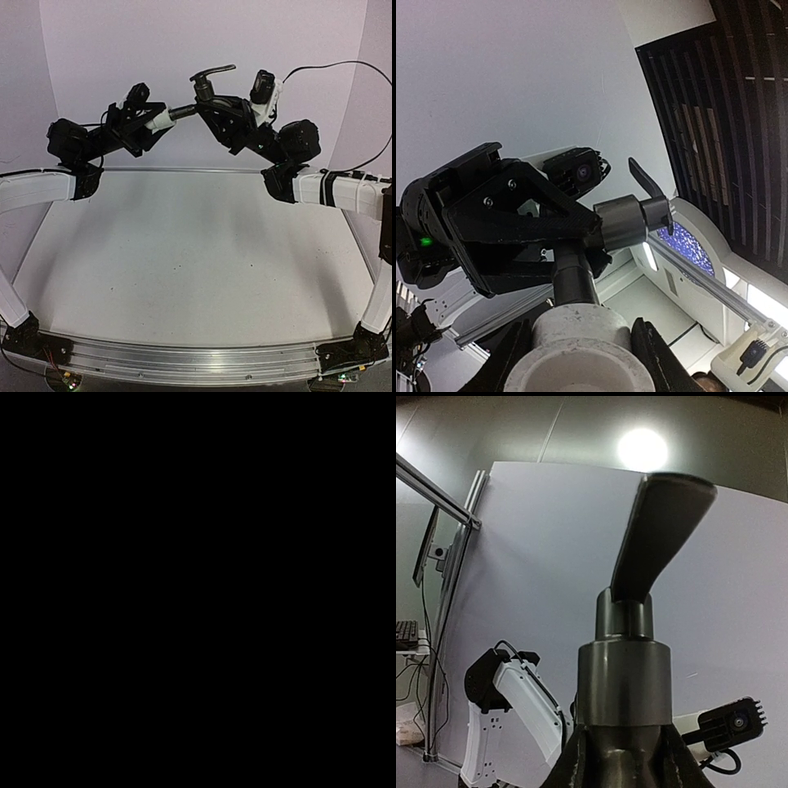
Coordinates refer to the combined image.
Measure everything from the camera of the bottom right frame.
Query: What's the planar correction from the current tool axis to the black faucet at (624, 683)?
A. left 0.2 centimeters / up 3.3 centimeters
B. left 0.2 centimeters / down 3.3 centimeters
Result: A.
